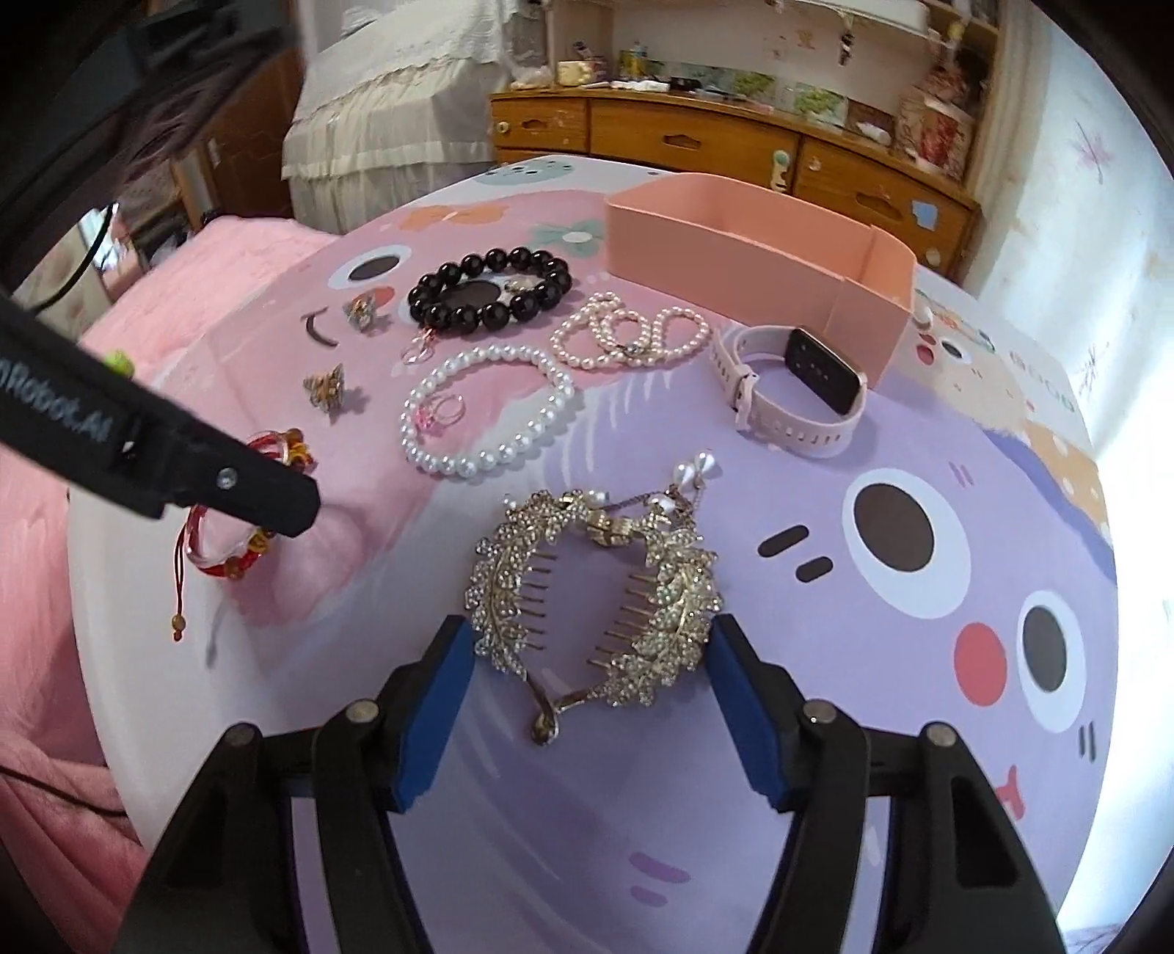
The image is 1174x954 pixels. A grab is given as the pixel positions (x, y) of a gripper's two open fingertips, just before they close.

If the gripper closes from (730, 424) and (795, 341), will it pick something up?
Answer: No

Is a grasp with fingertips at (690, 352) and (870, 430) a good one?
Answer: Yes

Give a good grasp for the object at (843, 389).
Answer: [[688, 350], [872, 432]]

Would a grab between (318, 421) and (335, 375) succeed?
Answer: Yes

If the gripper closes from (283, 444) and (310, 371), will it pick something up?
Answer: No

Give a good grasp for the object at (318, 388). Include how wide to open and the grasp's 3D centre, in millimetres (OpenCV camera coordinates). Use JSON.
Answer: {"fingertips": [[297, 427], [364, 363]], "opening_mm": 48, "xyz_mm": [-123, -54, 185]}

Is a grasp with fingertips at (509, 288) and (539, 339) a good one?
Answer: Yes

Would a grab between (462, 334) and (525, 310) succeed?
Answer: No

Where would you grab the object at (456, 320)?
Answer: [[402, 333], [571, 305]]

